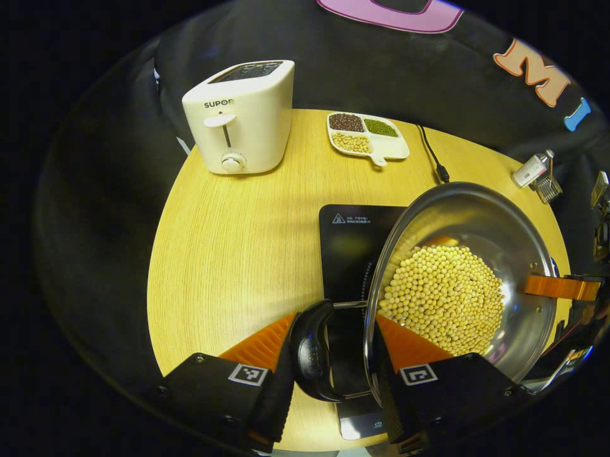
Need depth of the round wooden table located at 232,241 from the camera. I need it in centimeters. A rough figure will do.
23
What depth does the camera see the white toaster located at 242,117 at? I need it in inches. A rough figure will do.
7
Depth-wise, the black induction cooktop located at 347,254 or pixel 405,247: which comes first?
pixel 405,247
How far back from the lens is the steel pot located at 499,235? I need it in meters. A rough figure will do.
0.15
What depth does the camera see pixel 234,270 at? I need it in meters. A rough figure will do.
0.21
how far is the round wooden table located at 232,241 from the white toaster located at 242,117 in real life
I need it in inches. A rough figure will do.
6
